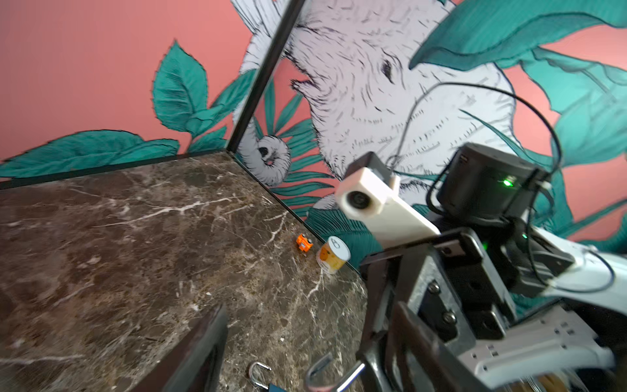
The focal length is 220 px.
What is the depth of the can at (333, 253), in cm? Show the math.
Real span ≈ 9.3 cm
Opposite edges: (321, 266), (344, 243)
Apparent span = √((344 − 321)² + (266 − 243)²) = 33 px
Depth = focal length × real span / apparent span = 220 × 9.3 / 33 = 62.0 cm
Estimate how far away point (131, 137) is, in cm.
50.5
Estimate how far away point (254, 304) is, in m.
0.431
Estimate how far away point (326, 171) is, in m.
0.728
